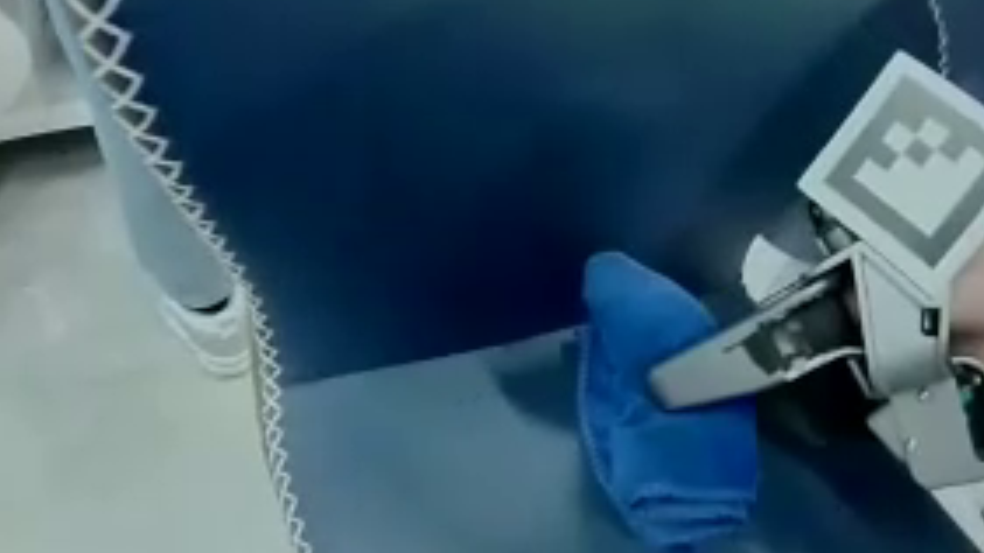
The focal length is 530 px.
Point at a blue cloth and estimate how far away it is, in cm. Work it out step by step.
Position in the image: (677, 477)
Opposite edges: (595, 261), (716, 540)
Apparent size = sqrt((716 - 595)^2 + (540 - 261)^2) = 304 px
True size ≈ 15.8 cm
Depth = focal length * true size / apparent size = 530 * 15.8 / 304 = 27.5 cm
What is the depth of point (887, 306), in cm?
17.5
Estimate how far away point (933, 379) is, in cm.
17.6
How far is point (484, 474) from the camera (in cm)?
24.7
